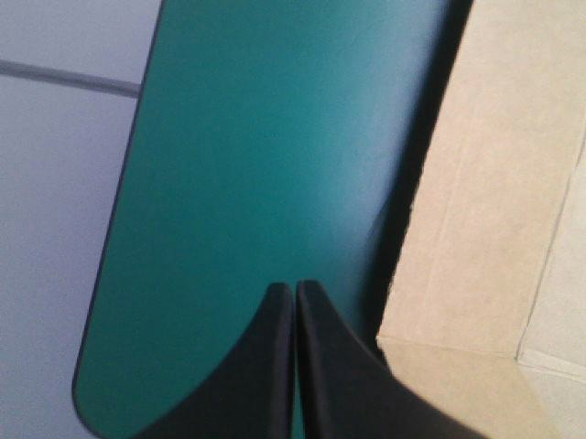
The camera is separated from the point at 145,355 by 25.6 cm.
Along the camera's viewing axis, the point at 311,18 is 26.1 cm out.
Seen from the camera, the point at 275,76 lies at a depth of 26.0 cm.
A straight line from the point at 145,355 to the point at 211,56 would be 17.4 cm long.
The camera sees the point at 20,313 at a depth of 26.2 cm.
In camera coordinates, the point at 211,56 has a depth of 25.9 cm.
